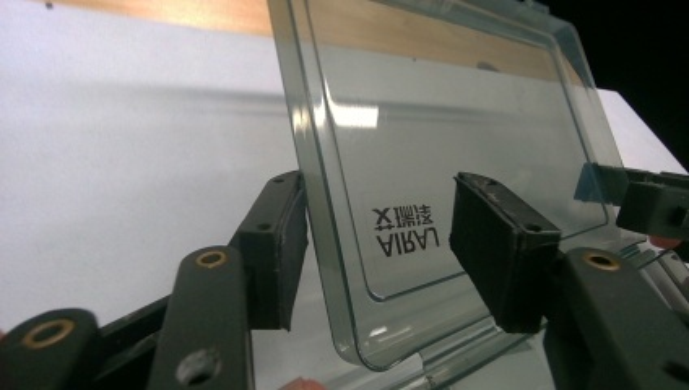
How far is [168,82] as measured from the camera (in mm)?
144

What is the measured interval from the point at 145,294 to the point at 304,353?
0.05 m

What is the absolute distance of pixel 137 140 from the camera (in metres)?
0.12

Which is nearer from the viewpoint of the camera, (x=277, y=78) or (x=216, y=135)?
(x=216, y=135)

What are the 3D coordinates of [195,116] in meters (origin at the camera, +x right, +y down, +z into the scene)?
(-0.060, -0.032, 0.142)

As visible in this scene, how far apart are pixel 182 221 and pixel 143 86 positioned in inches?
2.39

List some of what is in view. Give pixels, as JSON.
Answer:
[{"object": "lid", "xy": [455, 122]}]

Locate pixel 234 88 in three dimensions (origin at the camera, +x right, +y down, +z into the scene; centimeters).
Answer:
(-5.0, -4.8, 15.9)

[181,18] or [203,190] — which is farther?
[181,18]

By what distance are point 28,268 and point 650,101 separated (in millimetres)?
1126

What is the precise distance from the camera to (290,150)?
0.16 metres

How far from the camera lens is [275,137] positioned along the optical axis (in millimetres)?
155

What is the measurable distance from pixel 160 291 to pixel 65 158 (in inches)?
2.09

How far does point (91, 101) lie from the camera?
125mm

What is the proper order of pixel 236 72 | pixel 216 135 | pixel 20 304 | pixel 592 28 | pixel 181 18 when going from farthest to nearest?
pixel 592 28, pixel 181 18, pixel 236 72, pixel 216 135, pixel 20 304

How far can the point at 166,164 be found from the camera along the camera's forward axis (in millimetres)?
125

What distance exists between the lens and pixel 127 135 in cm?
12.4

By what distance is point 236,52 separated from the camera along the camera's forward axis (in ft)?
0.56
